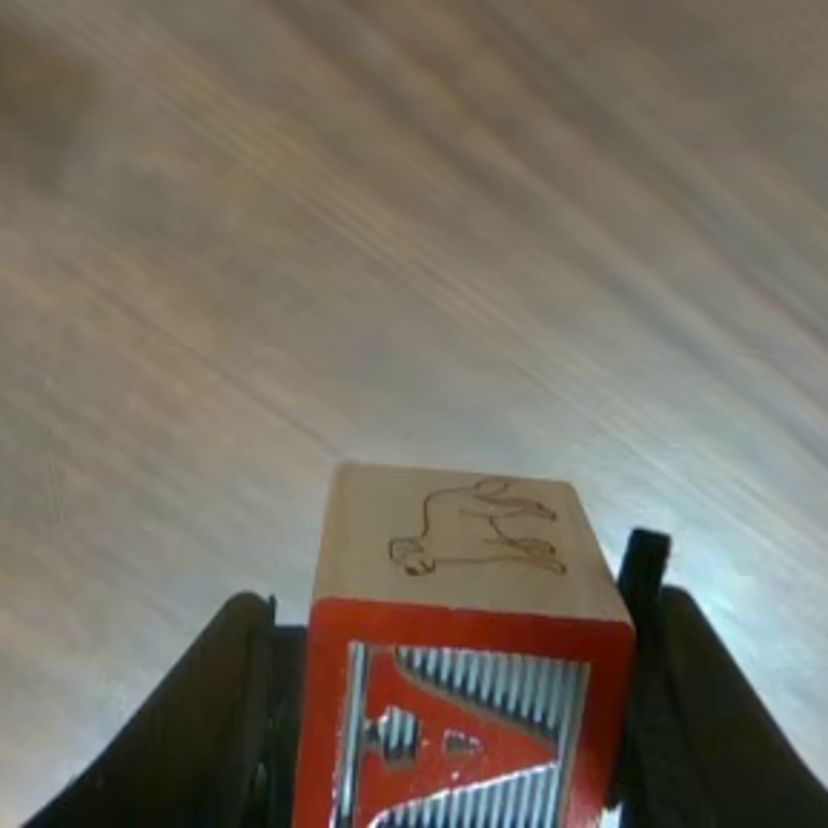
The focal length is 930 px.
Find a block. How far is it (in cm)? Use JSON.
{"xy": [474, 637], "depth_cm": 7.6}
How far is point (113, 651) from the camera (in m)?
0.24
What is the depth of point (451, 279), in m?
0.19
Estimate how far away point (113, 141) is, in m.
0.18
